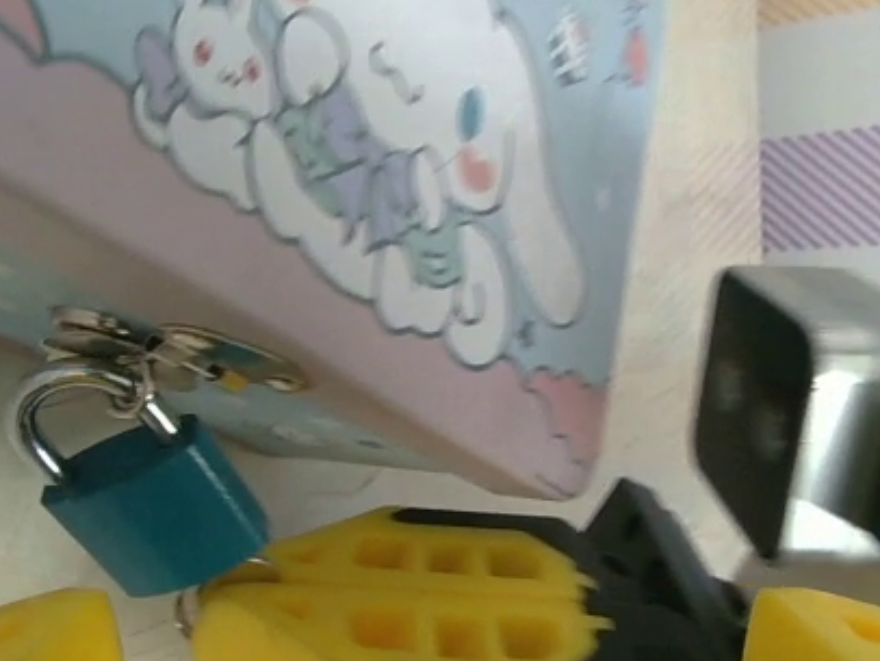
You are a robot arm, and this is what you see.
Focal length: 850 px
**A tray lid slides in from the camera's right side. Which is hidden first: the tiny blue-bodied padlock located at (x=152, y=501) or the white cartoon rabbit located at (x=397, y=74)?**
the white cartoon rabbit

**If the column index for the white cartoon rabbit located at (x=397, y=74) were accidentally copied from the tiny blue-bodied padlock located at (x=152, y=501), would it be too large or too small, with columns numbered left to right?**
too small

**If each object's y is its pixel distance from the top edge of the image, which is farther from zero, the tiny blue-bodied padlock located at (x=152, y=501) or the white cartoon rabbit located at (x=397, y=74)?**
the tiny blue-bodied padlock

